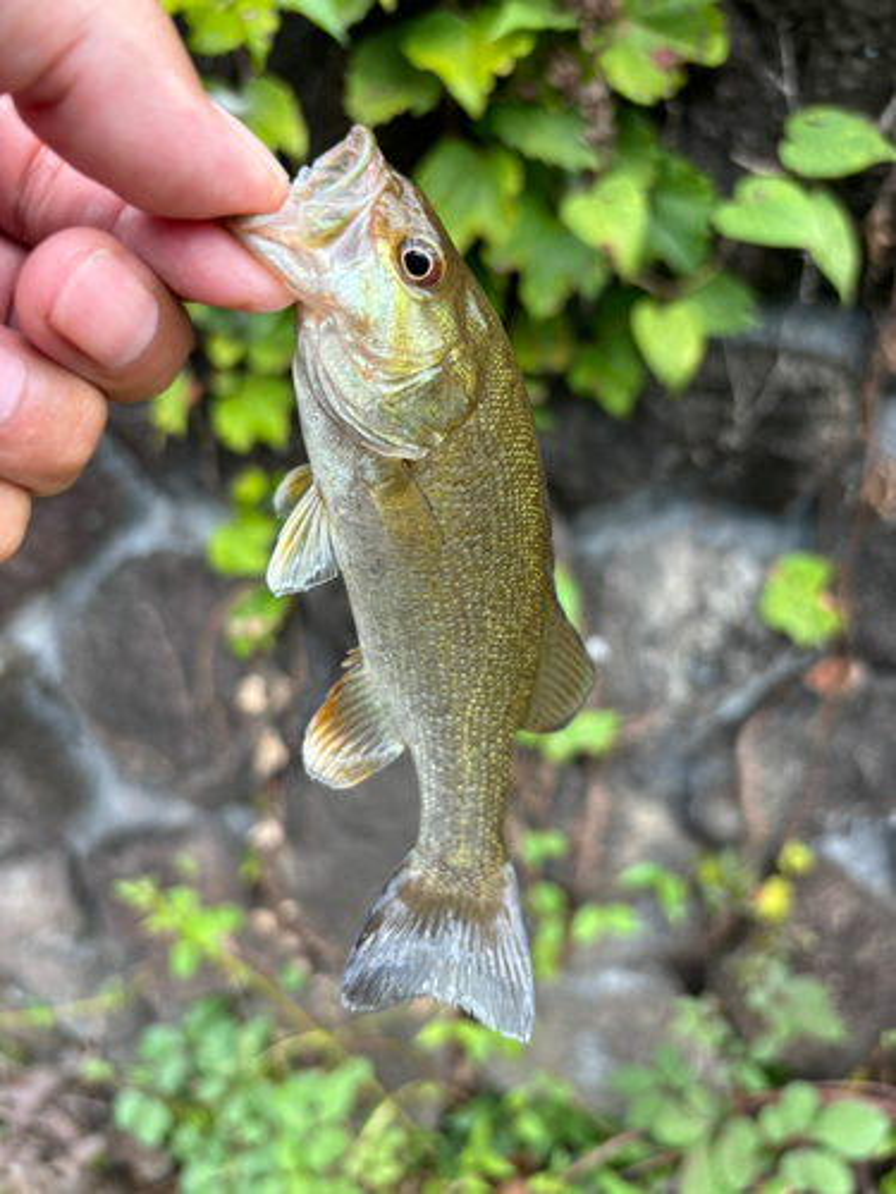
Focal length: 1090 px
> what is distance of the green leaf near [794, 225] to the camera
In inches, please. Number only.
14.2
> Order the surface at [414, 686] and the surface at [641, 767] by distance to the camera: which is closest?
surface at [414, 686]
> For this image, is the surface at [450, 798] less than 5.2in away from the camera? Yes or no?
no
